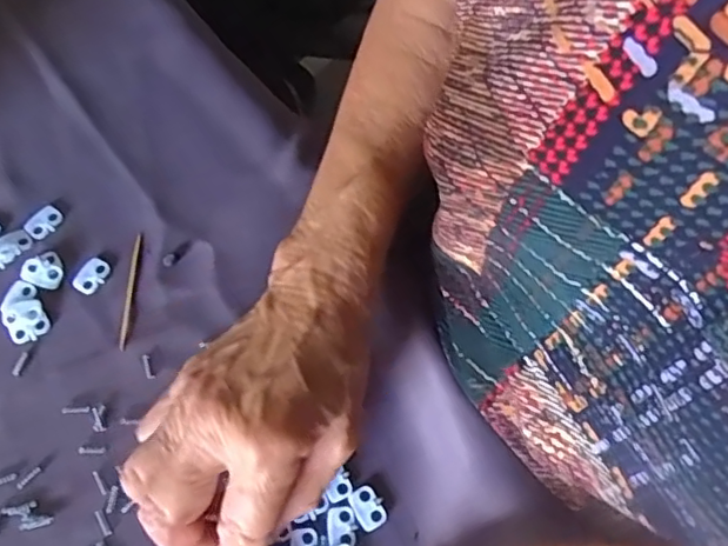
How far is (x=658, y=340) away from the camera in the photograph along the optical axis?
0.213 metres

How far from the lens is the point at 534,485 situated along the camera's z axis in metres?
0.298

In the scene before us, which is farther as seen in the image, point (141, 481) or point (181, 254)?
point (181, 254)

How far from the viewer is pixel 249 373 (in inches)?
10.47

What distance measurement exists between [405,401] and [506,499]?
2.43 inches

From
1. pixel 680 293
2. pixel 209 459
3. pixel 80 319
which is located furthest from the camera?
pixel 80 319

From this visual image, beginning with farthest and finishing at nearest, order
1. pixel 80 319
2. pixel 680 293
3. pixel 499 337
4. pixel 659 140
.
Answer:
pixel 80 319 → pixel 499 337 → pixel 680 293 → pixel 659 140

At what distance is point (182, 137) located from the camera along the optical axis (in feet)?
1.216

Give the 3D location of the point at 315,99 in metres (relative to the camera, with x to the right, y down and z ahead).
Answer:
(-0.054, -0.195, 0.766)

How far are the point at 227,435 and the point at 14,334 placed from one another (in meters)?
0.147

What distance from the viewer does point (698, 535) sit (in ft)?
0.746

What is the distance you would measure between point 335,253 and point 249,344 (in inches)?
2.03

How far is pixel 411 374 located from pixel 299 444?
8.3 cm

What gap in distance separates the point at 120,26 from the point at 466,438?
0.300 metres

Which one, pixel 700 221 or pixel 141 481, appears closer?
pixel 700 221

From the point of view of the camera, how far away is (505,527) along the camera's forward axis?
0.296m

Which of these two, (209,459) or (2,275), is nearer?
(209,459)

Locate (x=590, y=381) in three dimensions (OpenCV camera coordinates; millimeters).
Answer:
(83, 40, 249)

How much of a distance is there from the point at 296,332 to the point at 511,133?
114mm

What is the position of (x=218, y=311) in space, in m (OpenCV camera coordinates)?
(-0.074, 0.019, 0.345)

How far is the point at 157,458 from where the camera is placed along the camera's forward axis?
0.269 m

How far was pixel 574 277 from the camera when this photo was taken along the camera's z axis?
0.227m

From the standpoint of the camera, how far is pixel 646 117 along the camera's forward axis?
0.173 m
